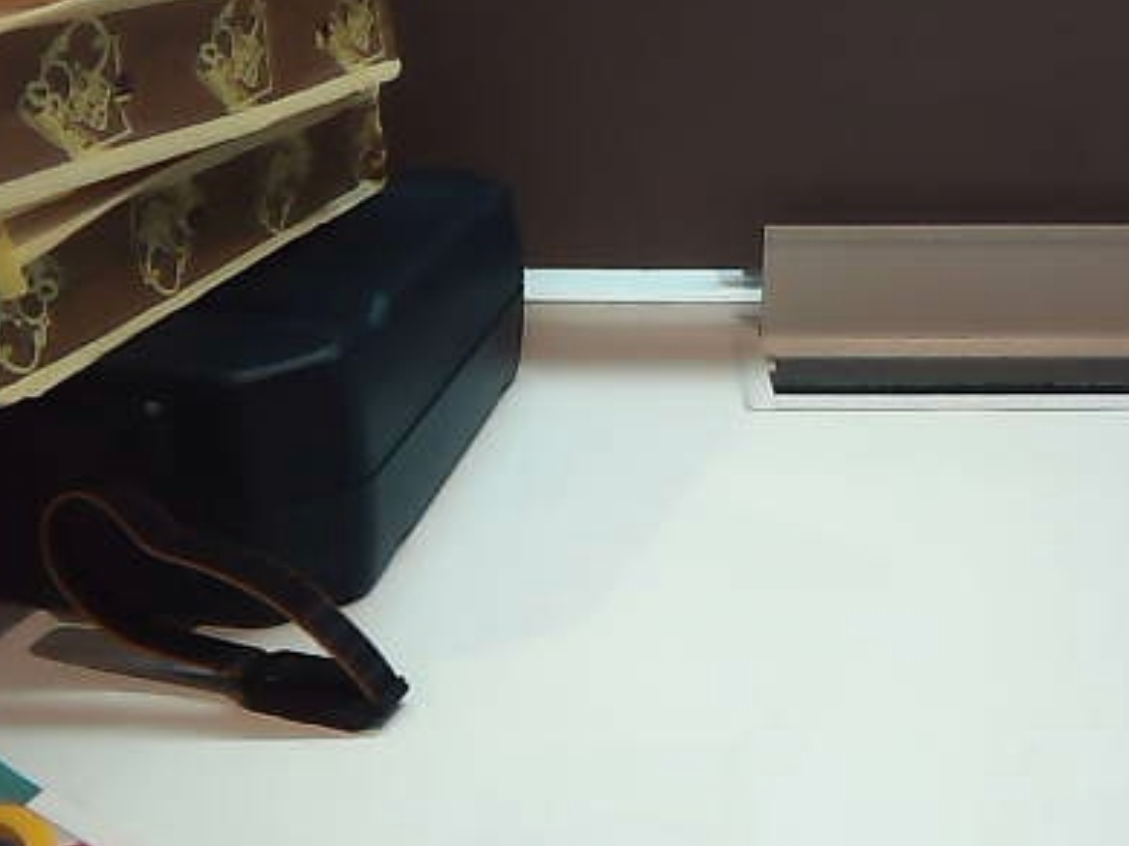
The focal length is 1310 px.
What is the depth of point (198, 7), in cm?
41.0
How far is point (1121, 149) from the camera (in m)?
0.680
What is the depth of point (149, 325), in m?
0.422
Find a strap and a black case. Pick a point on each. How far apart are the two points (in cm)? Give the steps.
Strap: pixel (108, 540), depth: about 40.5 cm
Black case: pixel (296, 412), depth: about 40.5 cm
Gap across the image: about 7.0 cm
Depth gap = 40.5 - 40.5 = 0.0 cm
Straight-line distance = sqrt(gap across the image^2 + depth gap^2) = sqrt(7.0^2 + 0.0^2) = 7.0 cm
